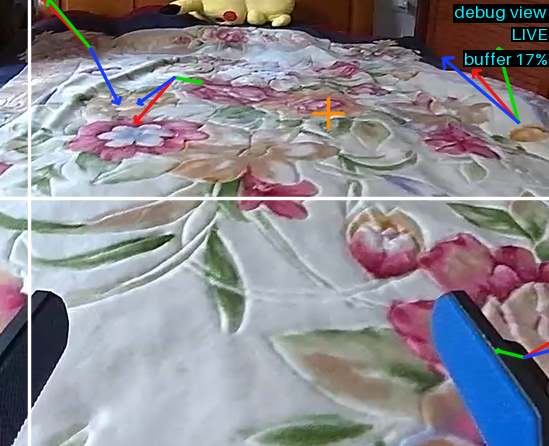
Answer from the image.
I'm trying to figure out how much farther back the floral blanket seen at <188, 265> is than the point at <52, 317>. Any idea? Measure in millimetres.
approximately 255 mm
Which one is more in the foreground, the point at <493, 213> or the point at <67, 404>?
the point at <67, 404>
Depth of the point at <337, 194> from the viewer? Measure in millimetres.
approximately 496 mm
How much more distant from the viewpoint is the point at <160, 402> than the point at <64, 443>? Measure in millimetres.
approximately 38 mm
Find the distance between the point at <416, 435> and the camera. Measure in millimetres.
approximately 228 mm
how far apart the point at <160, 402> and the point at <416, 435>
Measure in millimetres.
approximately 150 mm
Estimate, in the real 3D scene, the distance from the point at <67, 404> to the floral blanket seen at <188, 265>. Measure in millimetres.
approximately 160 mm
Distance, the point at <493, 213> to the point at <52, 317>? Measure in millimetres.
approximately 496 mm
